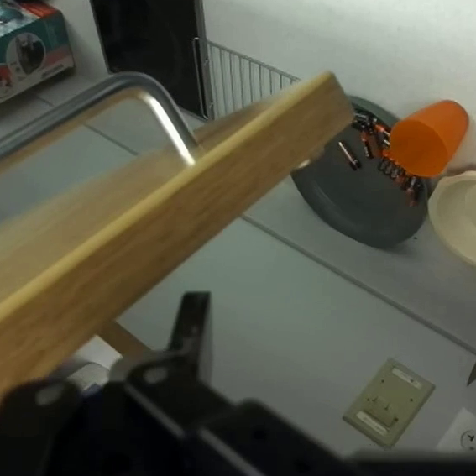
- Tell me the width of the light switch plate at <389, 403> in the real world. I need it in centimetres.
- About 7.3 centimeters.
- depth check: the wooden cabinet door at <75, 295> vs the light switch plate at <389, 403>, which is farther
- The light switch plate.
